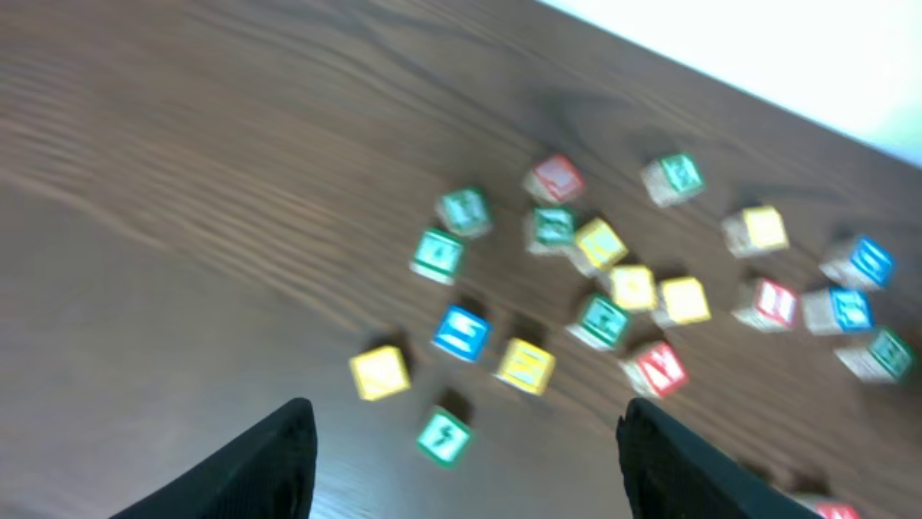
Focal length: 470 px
- If the aim is to nudge the green cube seen at (442, 440) so it ends up nearer the red-faced cube seen at (767, 309), should the gripper contact the green cube seen at (442, 440) on its left or right side from the camera's perspective?
= left
- In a 1x2 grid whose cells are indexed by decreasing x, which cell contains the red-faced cube seen at (767, 309), column 1 or column 0?
= column 0
